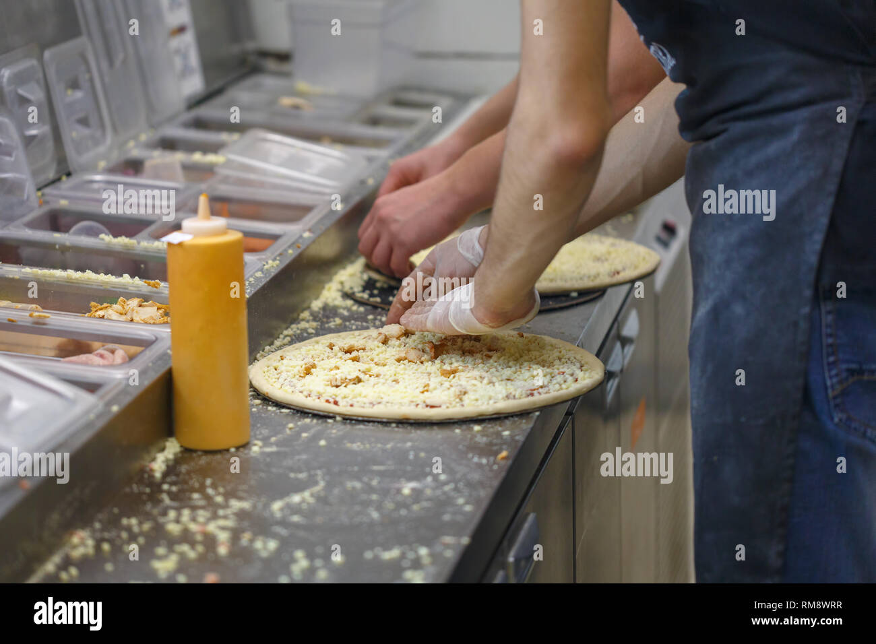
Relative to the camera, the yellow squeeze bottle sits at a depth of 1.30 metres.
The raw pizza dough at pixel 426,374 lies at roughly 1.46 metres from the camera.
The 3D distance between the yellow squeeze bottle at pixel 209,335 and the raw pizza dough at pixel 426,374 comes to 0.25 metres.
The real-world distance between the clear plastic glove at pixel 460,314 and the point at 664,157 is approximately 0.29 metres.
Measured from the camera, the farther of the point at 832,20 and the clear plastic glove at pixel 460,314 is the clear plastic glove at pixel 460,314.
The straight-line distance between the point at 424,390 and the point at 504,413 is 0.08 metres.
